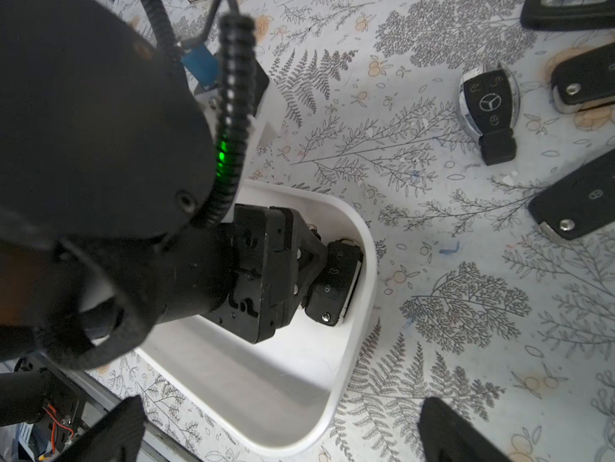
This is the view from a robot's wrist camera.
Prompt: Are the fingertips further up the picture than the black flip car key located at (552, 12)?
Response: No.

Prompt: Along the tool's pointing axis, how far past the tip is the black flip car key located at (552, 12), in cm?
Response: Counting only the direction the gripper points, the black flip car key located at (552, 12) is ahead of the jaw tips by 18.9 cm.

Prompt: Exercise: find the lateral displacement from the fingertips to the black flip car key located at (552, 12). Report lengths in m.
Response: With respect to the gripper tips, the lateral displacement of the black flip car key located at (552, 12) is 0.190 m to the right.

